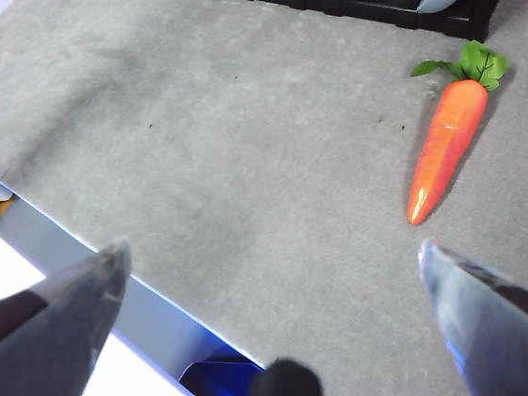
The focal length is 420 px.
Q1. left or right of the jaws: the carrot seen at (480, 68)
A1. right

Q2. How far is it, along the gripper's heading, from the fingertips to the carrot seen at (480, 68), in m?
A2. 0.28 metres

